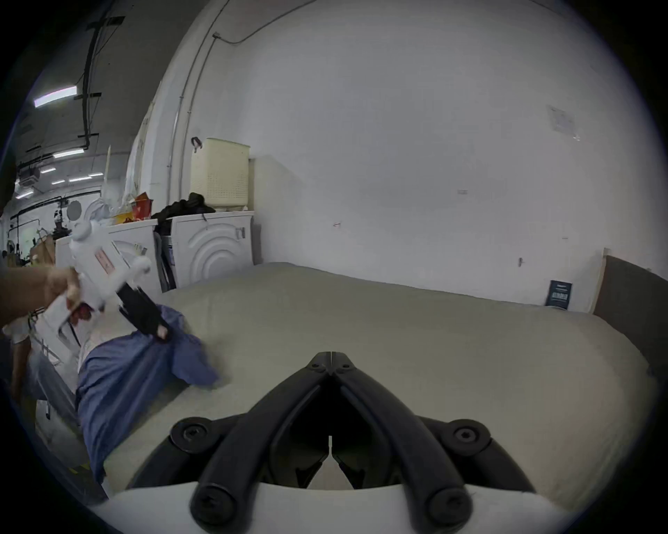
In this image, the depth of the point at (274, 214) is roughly 128.1 centimeters.
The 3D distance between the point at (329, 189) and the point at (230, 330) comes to 87.5 centimeters.
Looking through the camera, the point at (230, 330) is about 47.8 centimeters away.
